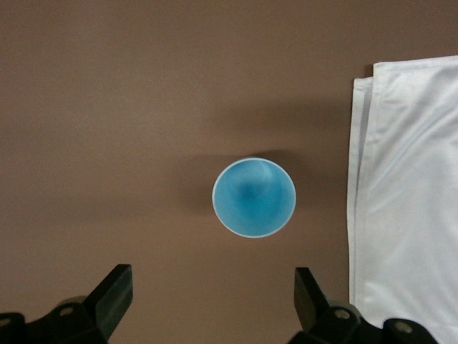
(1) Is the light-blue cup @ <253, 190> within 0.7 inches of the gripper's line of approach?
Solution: No
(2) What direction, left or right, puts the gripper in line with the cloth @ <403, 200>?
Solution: right
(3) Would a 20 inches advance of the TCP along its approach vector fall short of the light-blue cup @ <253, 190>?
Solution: No
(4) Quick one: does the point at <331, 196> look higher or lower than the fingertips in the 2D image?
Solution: Higher
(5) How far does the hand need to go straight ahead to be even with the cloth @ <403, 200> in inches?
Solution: 7
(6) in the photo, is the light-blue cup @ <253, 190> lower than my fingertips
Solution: No
